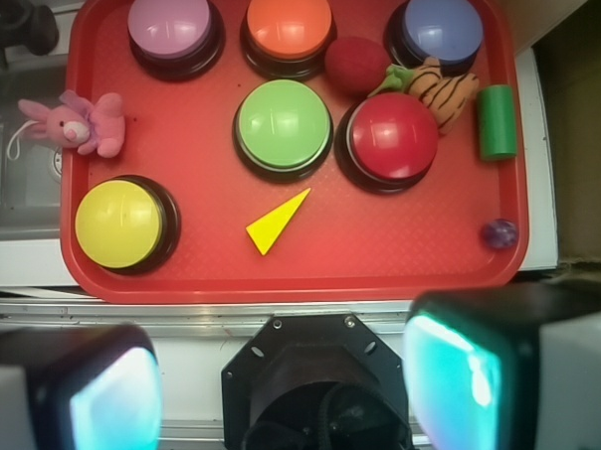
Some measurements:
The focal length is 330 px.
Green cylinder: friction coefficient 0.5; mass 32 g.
Give the depth of the large yellow button at 120,223 relative to the camera.
Approx. 0.249 metres
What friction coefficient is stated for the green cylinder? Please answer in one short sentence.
The stated friction coefficient of the green cylinder is 0.5.
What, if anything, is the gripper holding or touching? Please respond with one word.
Nothing
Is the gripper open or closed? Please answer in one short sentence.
The gripper is open.
If I drew a straight line from pixel 109,229 to the large yellow button at 120,223, how long would it be?
Approx. 0.010 metres
Could you work out the distance between the red tray at 401,252 and the small yellow wedge block at 276,223?
Approx. 0.114 metres
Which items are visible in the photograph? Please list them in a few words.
Red tray, coloured buttons, pink plush rabbit, yellow wedge, green cylinder, purple ball, soft toys, gripper
